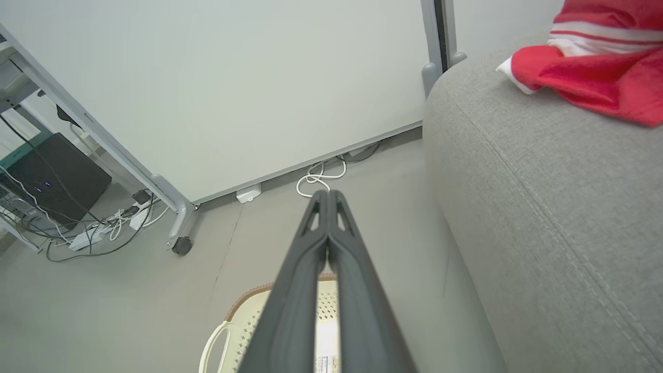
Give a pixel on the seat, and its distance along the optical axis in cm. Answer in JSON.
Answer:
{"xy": [544, 182], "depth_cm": 20.0}

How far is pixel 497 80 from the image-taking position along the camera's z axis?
0.994 feet

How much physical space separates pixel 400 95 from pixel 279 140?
1.263 feet

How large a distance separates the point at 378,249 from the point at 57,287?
146.1 cm

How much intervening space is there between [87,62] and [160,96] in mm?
187

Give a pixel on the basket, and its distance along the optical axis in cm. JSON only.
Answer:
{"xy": [244, 321], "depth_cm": 46.7}

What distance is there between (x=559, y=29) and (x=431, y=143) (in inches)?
7.93

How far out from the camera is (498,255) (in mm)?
237

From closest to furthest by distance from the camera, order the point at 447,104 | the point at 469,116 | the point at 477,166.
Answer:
the point at 477,166, the point at 469,116, the point at 447,104

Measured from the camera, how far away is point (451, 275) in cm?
50.6

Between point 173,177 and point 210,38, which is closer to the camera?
point 210,38

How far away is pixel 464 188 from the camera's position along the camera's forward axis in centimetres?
29.7

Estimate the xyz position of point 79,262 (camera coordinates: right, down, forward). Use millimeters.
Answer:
(-1198, 369, 1156)

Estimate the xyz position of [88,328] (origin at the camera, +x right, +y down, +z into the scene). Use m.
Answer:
(-0.814, 0.483, 0.807)

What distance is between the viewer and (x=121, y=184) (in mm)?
1735

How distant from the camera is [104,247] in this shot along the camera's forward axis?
1.155 m

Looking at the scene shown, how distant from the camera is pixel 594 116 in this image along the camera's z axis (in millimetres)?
201

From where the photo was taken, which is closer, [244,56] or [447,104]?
[447,104]

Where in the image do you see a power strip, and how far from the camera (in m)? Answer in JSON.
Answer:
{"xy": [88, 235], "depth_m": 1.272}

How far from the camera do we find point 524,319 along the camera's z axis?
204 millimetres
